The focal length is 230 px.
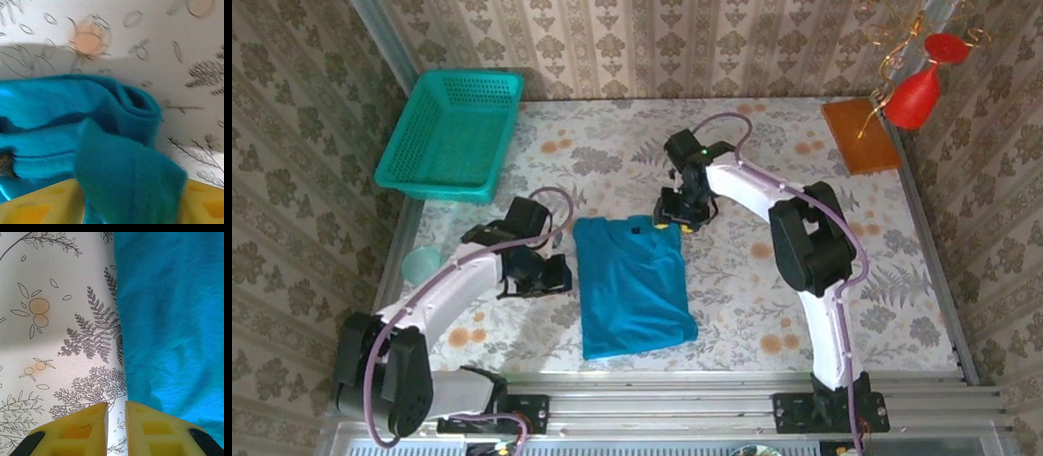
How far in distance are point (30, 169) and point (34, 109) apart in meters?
0.03

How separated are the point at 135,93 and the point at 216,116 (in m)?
0.04

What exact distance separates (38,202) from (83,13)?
0.07 metres

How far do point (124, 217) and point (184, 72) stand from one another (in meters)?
0.06

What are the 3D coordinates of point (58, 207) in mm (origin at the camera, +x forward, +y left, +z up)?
(70, 16, -28)

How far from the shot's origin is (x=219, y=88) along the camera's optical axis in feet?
0.29

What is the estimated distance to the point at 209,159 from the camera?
0.10 metres

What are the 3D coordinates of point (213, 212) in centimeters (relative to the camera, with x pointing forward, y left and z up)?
(7.1, -3.2, -3.2)

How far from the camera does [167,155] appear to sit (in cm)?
11.1

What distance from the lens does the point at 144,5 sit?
85 mm

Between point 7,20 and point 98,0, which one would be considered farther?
point 7,20

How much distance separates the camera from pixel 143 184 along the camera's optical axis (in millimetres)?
78

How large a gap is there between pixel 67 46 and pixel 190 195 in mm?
81

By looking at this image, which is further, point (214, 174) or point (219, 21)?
point (214, 174)

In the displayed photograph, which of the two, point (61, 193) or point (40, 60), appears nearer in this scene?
point (61, 193)

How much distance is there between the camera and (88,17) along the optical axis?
0.10 m

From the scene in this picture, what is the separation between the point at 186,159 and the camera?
4.24 inches

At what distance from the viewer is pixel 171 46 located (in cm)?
8.7

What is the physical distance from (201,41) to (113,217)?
69mm

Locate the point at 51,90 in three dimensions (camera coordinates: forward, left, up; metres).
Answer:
(0.108, 0.028, 0.010)

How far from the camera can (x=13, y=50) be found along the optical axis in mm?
120
